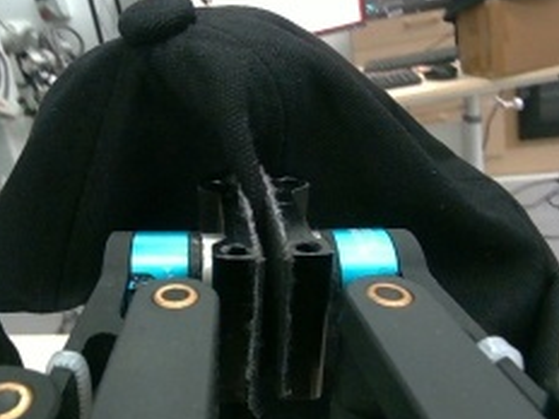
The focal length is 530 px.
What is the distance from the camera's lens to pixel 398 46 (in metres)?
2.348

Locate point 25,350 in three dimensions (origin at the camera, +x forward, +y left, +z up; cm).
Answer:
(50.8, 26.0, -14.6)

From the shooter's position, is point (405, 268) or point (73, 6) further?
point (73, 6)

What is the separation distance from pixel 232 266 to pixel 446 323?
0.105 ft

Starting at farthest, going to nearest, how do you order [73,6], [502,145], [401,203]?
[73,6] > [502,145] > [401,203]

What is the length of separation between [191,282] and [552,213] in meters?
2.228

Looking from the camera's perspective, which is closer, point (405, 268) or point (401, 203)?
point (405, 268)

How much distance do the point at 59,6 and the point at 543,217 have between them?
2816mm

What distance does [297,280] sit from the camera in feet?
0.281

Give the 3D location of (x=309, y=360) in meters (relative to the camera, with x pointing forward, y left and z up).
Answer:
(0.091, -0.005, -0.025)

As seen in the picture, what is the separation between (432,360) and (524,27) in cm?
140.4

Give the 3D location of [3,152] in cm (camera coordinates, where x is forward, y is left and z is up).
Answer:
(272.0, 153.8, 31.5)

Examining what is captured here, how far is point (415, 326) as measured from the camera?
0.229ft

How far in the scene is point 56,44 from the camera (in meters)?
3.063

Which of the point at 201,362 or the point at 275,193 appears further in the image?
the point at 275,193

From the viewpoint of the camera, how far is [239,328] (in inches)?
3.45

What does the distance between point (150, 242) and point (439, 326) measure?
4.7 cm

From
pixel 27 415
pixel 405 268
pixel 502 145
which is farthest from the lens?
pixel 502 145

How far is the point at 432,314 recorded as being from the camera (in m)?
0.072

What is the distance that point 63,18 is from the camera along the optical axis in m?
3.066

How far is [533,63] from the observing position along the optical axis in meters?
1.313

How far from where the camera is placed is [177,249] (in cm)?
8.8

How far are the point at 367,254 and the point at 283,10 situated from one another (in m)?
1.640
